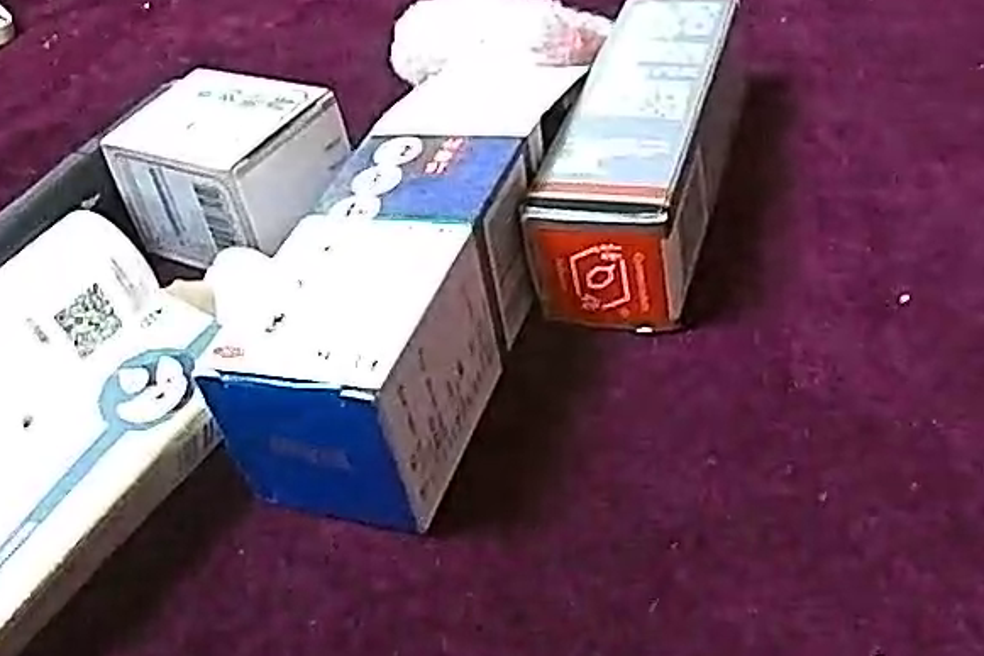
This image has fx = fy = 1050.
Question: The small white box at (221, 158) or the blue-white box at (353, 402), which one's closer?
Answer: the blue-white box

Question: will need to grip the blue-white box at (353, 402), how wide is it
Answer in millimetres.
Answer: 42 millimetres

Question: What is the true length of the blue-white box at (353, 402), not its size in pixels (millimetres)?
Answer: 76 millimetres

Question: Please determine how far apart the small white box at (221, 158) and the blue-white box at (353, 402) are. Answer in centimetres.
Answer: 7.9 centimetres

